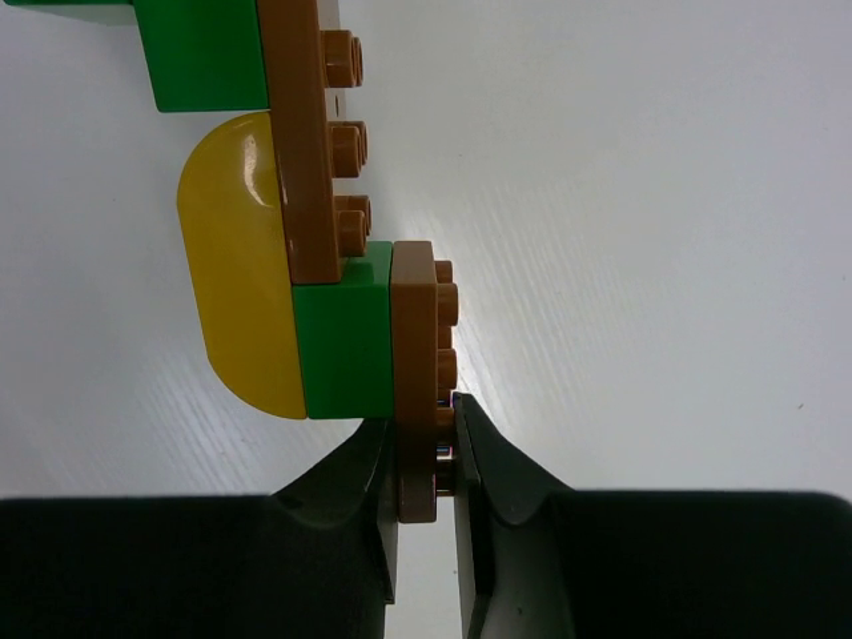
Q: How far away from the viewer does the green brick at (341, 318) sit (inches)? Leave out the unit.
A: 4.2
Q: How wide is the green brick at (341, 318), for grasping purposes (inches)? Leave out the unit.
A: 0.7
